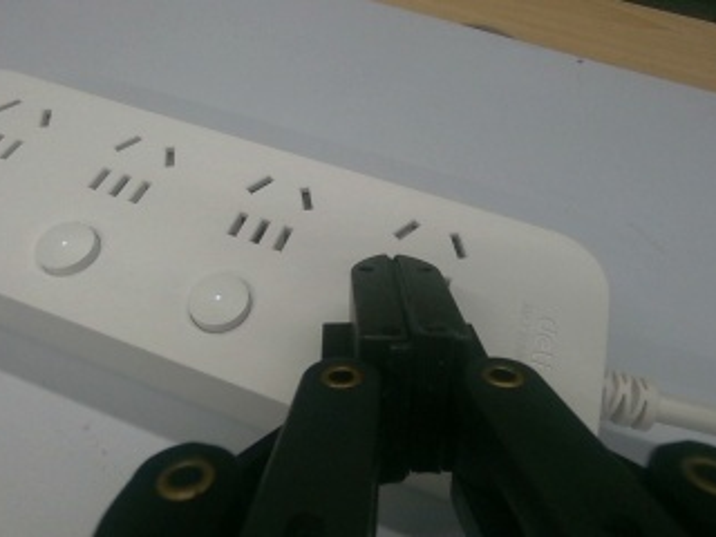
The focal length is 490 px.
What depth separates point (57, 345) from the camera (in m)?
0.129

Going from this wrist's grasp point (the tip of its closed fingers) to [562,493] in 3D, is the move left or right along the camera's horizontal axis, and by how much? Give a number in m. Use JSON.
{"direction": "right", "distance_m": 0.017}

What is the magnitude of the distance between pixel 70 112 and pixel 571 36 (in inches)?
9.81

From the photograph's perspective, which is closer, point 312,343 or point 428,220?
point 312,343

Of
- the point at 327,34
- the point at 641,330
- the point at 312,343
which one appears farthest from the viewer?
the point at 327,34

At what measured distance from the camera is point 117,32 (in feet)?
0.707

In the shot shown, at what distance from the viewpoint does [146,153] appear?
135mm

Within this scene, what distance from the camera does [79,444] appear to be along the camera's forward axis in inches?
4.81

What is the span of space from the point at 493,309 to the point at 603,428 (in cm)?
4.9

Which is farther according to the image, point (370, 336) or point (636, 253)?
point (636, 253)

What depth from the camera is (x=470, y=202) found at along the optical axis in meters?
0.176

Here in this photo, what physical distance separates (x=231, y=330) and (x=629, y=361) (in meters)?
0.116

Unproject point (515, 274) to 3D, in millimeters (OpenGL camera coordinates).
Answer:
(39, -1, -122)

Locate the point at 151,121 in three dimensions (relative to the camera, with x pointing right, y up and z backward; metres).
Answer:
(-0.061, 0.043, -0.141)

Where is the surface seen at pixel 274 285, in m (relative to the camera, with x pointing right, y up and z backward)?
(-0.020, -0.004, -0.116)

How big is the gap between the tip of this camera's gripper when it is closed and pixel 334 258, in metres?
0.016

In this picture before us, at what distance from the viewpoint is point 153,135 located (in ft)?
0.454

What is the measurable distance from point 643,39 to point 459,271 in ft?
0.771

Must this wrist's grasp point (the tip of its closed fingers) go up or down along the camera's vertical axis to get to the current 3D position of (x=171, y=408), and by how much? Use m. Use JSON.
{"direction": "down", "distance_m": 0.031}

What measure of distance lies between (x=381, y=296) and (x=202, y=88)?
0.155 meters

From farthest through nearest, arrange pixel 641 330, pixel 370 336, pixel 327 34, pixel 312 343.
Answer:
pixel 327 34
pixel 641 330
pixel 312 343
pixel 370 336

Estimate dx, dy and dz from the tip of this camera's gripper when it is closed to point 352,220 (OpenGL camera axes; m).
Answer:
(-0.006, 0.019, -0.014)

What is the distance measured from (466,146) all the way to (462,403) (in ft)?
0.459

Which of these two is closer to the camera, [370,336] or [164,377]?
[370,336]

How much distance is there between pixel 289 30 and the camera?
22.4cm

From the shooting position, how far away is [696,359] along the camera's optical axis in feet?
0.490

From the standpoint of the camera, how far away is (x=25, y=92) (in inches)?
5.69
